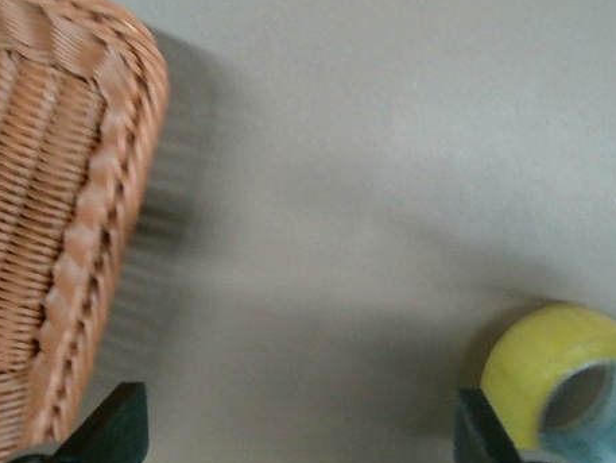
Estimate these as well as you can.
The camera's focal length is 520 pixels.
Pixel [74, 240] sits two hundred seventy-three millimetres from the camera.
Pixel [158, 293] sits three hundred five millimetres from the camera.
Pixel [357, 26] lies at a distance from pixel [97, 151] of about one hundred fifty-three millimetres.
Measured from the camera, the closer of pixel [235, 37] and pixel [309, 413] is pixel [235, 37].
